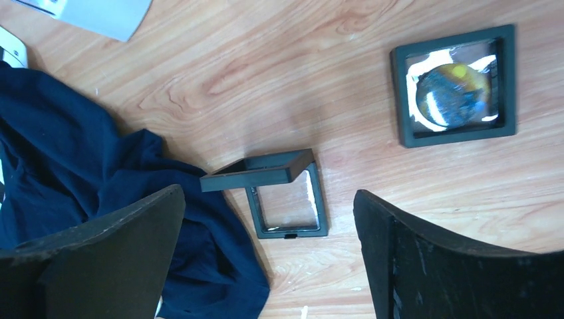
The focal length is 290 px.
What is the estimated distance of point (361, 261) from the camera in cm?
25.8

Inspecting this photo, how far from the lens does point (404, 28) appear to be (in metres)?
0.203

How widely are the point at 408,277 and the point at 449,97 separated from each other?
0.500ft

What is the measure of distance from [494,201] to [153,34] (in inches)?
12.64

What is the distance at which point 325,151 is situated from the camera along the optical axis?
243mm

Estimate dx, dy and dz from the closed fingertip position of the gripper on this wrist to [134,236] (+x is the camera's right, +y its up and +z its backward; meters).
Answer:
(-0.044, -0.009, 0.051)

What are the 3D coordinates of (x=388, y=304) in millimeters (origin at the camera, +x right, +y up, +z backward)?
(39, -52, -100)

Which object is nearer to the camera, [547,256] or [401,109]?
[547,256]

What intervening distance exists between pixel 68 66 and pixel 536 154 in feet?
1.426

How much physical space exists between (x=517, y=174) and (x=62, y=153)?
1.398ft

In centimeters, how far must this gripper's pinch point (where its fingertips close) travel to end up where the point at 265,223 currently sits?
13.8

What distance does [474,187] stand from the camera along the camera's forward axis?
21.4cm

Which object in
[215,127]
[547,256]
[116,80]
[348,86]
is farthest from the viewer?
[116,80]

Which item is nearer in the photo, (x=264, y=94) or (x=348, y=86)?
(x=348, y=86)

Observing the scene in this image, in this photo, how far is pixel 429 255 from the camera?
0.238 ft

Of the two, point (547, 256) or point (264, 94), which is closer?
point (547, 256)

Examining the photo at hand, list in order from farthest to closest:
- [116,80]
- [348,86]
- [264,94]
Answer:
1. [116,80]
2. [264,94]
3. [348,86]

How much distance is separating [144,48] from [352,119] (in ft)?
0.682

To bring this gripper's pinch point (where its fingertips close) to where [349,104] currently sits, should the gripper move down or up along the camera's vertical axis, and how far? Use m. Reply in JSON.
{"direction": "up", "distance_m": 0.061}

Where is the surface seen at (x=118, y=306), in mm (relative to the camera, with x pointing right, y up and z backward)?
(-51, -47, -90)

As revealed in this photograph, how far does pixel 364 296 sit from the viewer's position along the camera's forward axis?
265 mm

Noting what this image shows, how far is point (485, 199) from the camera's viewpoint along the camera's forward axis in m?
0.213

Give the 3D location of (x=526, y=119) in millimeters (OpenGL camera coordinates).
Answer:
(170, 26, -194)

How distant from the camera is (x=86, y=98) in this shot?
1.000 ft

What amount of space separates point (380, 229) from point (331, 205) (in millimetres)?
146

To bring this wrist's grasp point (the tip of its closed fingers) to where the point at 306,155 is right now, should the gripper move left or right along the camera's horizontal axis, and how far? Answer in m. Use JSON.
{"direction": "right", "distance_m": 0.027}

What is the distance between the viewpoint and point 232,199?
284 millimetres
